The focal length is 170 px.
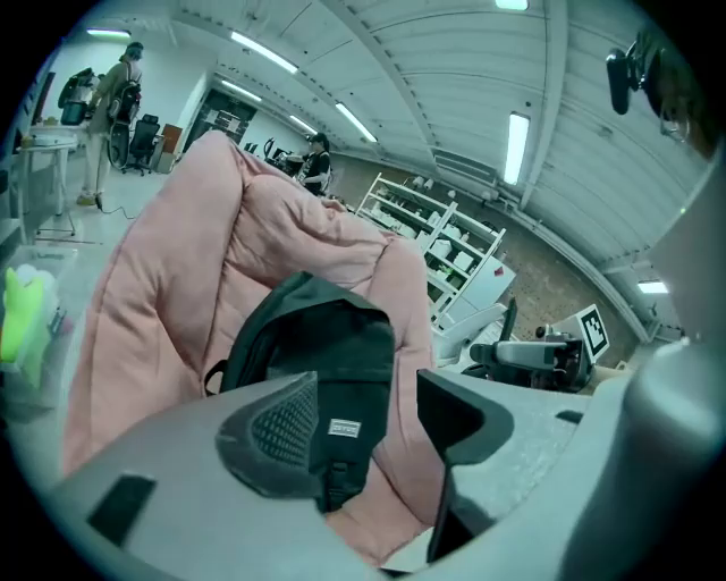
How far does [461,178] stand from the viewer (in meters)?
2.828

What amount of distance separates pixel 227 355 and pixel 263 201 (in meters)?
0.303

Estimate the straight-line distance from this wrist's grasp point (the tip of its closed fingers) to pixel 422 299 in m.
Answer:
0.392

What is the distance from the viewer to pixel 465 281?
107.08 inches

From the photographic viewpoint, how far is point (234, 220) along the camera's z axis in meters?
0.261

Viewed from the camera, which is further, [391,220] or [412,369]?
[391,220]

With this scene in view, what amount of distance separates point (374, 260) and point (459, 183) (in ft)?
12.623

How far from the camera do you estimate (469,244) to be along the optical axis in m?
2.812

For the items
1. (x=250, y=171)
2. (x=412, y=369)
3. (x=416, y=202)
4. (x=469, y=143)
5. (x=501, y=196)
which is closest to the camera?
(x=250, y=171)

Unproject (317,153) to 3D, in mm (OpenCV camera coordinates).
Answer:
(-627, -1781, 1851)

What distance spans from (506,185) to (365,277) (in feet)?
11.880

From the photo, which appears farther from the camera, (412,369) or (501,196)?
(501,196)

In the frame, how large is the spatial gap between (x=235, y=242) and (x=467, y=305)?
3167mm

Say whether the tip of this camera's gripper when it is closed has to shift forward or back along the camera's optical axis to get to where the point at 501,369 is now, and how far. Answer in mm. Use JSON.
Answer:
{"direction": "forward", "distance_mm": 45}

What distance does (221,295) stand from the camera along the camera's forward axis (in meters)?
0.268

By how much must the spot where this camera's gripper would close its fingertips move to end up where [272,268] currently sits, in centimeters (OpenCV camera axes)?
(-19.7, -9.7, 21.5)

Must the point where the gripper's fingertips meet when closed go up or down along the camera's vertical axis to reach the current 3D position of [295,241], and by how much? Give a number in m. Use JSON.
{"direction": "up", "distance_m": 0.153}

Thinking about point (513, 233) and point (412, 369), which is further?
point (513, 233)

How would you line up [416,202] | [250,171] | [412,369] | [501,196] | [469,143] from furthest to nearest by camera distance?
1. [416,202]
2. [501,196]
3. [469,143]
4. [412,369]
5. [250,171]

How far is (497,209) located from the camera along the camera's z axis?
271.1cm

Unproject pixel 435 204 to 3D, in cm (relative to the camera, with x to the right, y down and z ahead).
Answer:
(137.0, -166.7, 302.2)

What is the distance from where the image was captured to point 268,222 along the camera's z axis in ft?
0.951

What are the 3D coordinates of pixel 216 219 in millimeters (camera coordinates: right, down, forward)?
(-243, -115, 216)

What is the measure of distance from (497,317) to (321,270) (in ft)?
3.043

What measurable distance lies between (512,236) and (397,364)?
3.734m

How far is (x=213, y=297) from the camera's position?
244mm

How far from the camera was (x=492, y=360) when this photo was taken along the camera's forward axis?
15.3 centimetres
